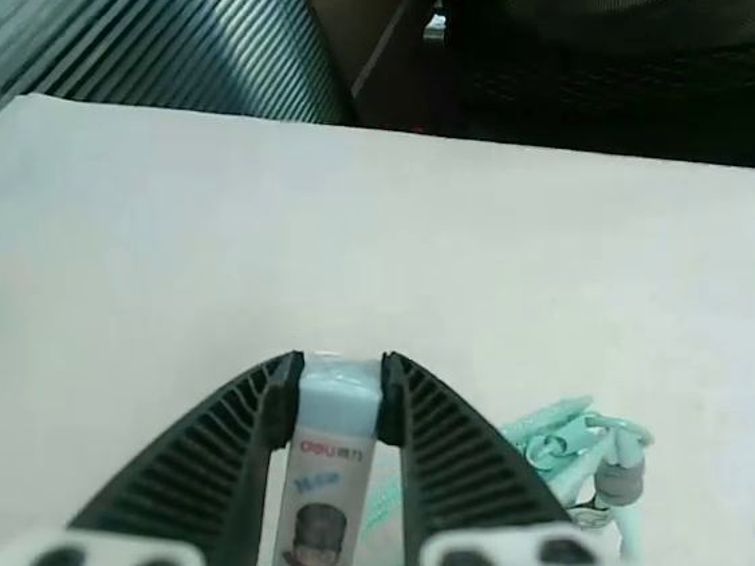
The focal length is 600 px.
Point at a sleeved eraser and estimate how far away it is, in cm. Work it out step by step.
Location: (322, 482)
Endpoints: (286, 471), (367, 484)
Span in pixels = √((367 − 286)² + (484 − 471)²) = 82 px
Physical span ≈ 1.8 cm
Depth = focal length × physical span / span in pixels = 600 × 1.8 / 82 = 13.2 cm
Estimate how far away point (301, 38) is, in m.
1.12
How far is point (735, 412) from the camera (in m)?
0.34
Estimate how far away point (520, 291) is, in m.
0.41
